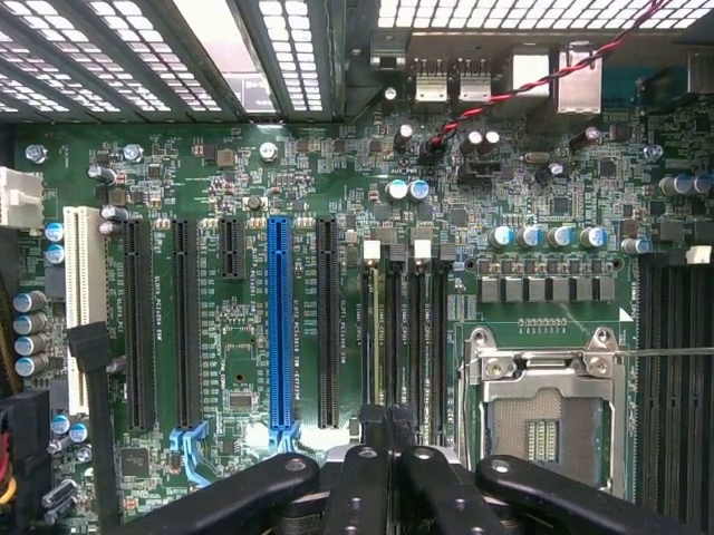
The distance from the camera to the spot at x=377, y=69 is 6.7 inches.
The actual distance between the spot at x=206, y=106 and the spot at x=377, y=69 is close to 2.7 inches.
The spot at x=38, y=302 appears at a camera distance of 7.4 inches.
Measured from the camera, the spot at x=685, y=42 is 6.5 inches away.
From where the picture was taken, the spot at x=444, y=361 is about 7.7 inches away.
